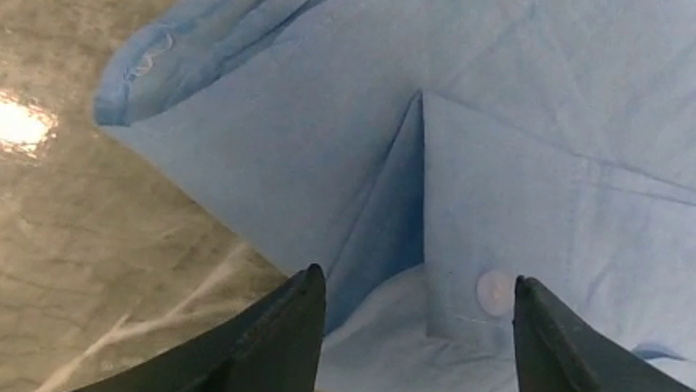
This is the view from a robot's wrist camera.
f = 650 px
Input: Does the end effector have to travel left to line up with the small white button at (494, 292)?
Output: Nope.
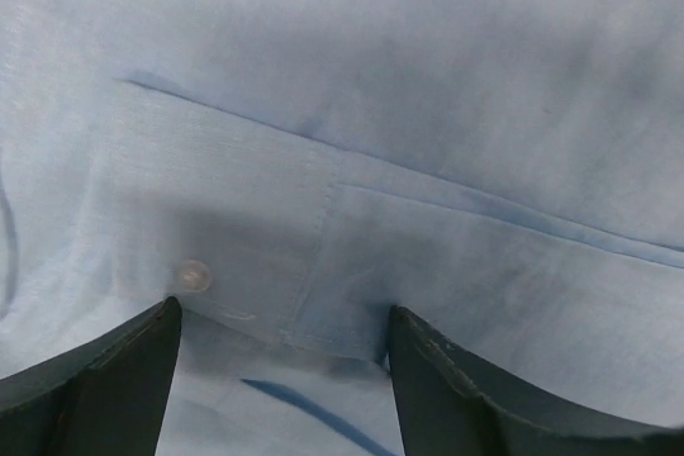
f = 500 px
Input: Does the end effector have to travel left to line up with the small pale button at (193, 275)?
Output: Yep.
